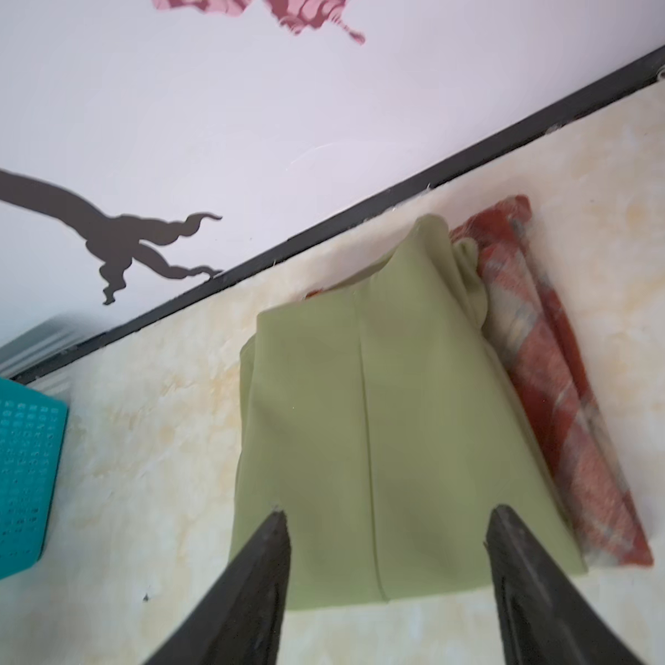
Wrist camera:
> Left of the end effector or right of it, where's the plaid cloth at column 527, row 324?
For the plaid cloth at column 527, row 324, it's right.
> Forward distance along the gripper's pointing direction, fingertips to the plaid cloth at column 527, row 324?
Something like 5.4 inches.
